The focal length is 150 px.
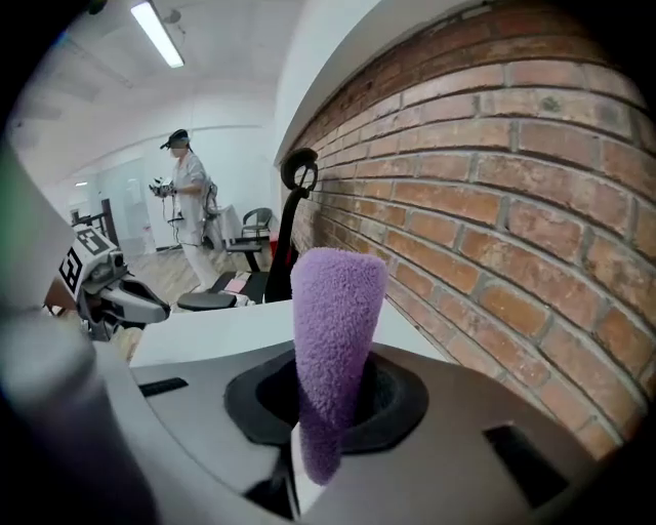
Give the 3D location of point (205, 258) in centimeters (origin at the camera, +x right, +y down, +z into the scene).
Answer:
(-129.9, -2.6, 135.9)

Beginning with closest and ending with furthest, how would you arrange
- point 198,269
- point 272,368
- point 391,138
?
point 272,368
point 391,138
point 198,269

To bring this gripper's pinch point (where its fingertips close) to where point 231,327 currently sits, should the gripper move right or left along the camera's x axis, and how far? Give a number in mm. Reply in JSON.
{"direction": "left", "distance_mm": 197}

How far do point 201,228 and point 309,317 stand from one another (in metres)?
1.69

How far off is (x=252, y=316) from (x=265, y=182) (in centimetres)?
290.8

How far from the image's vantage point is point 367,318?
0.06 meters

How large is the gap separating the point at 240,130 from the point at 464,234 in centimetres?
335.2

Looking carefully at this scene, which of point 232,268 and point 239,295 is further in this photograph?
point 232,268

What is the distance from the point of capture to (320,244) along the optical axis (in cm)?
86.4

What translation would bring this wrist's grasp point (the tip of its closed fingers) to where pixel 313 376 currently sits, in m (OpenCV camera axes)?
(-0.001, -0.001, -0.047)

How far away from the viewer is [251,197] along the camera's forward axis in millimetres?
2539

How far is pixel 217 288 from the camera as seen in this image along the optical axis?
2.729ft

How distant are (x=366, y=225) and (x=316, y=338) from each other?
1.442ft

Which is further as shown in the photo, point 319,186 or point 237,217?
point 237,217

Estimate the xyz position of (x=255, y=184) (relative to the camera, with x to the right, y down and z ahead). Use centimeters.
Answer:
(-134.5, -140.6, 247.6)

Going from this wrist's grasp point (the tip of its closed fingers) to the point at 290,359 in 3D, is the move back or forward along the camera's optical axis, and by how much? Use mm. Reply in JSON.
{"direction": "back", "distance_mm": 41}

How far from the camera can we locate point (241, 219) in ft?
8.55

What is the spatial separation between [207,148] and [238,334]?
3.25m

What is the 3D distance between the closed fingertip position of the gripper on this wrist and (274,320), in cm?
24.4

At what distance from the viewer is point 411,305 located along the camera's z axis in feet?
1.06

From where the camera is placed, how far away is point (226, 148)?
2006mm

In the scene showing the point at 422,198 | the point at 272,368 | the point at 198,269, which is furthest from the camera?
the point at 198,269

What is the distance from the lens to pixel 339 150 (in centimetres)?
54.8

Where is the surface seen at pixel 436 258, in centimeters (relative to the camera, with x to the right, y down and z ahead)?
(20.4, -0.5, 26.2)

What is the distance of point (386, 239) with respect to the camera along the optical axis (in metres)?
0.39

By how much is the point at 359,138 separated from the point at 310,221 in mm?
646

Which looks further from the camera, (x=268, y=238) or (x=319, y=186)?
(x=268, y=238)
